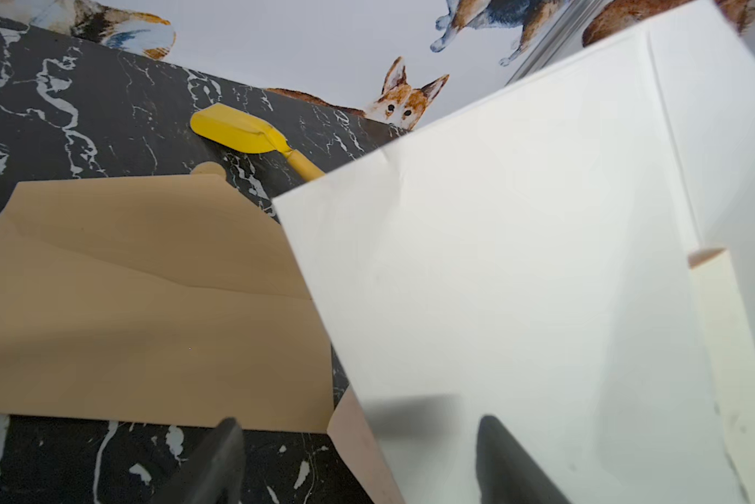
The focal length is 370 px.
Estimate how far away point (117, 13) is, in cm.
37.9
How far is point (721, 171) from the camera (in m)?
0.102
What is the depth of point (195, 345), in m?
0.231
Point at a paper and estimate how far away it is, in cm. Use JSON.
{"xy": [498, 233], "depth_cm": 9.8}
